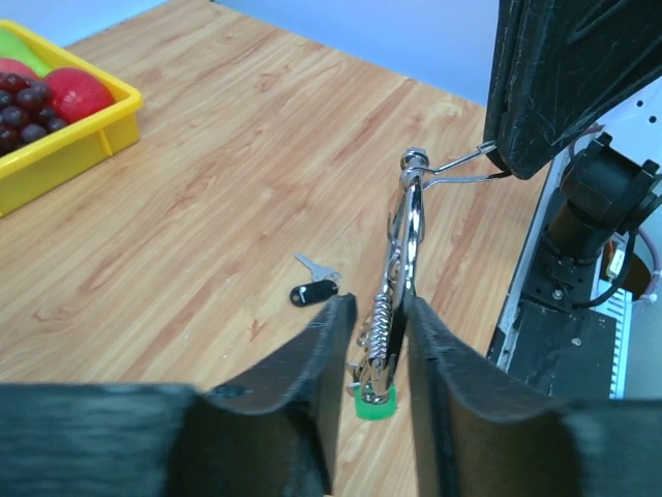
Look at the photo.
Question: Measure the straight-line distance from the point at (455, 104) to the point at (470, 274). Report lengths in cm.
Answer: 33.7 centimetres

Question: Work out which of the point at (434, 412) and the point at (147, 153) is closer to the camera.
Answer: the point at (434, 412)

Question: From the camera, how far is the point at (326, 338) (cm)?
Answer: 10.4 centimetres

